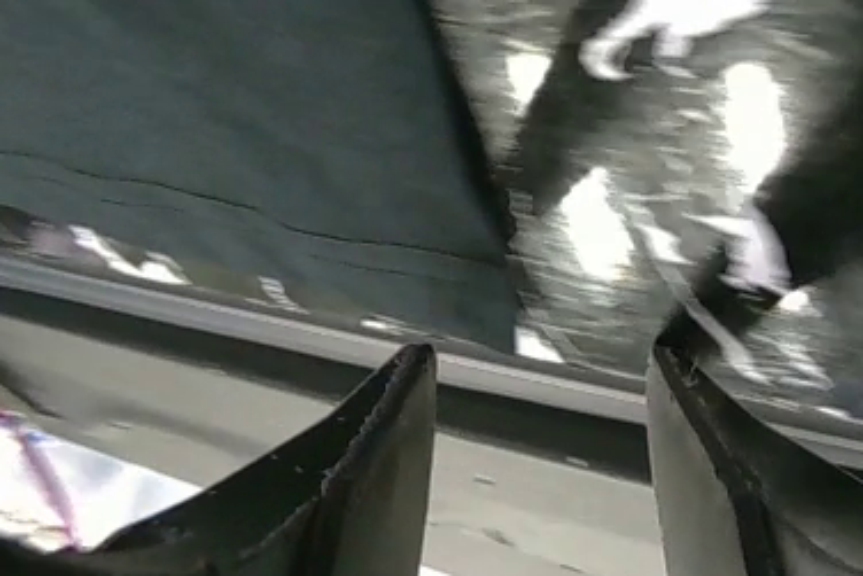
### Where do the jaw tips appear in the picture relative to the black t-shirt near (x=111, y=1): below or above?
Below.

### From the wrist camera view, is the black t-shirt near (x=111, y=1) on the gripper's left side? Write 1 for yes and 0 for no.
1

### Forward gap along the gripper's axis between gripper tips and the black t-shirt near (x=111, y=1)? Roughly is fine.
3 centimetres.

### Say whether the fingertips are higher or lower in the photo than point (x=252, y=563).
Higher.

